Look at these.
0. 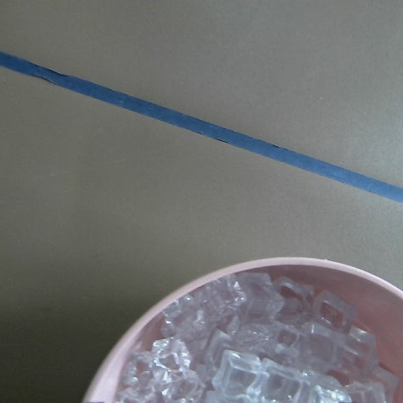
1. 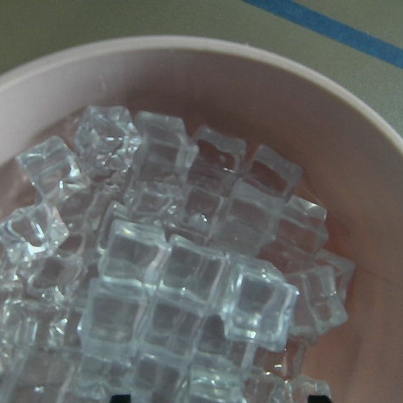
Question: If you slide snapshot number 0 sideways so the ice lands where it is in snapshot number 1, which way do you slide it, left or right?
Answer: left

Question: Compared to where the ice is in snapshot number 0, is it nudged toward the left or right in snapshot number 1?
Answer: left

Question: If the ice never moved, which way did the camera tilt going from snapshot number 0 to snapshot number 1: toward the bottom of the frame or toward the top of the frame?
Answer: toward the bottom of the frame

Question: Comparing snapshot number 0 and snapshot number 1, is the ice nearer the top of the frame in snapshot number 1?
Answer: yes

